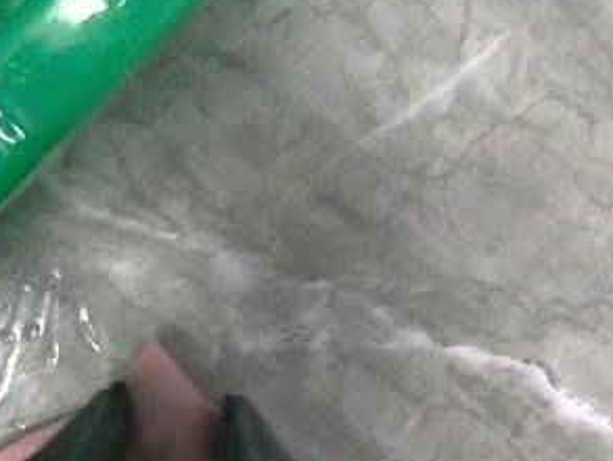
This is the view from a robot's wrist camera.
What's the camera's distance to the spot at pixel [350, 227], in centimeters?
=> About 14.9 cm
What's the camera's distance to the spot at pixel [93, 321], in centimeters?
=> About 14.5 cm
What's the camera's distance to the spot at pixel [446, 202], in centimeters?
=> About 15.1 cm
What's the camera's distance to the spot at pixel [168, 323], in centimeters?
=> About 14.7 cm
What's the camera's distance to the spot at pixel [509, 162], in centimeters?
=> About 15.2 cm
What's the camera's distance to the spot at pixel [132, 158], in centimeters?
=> About 14.2 cm
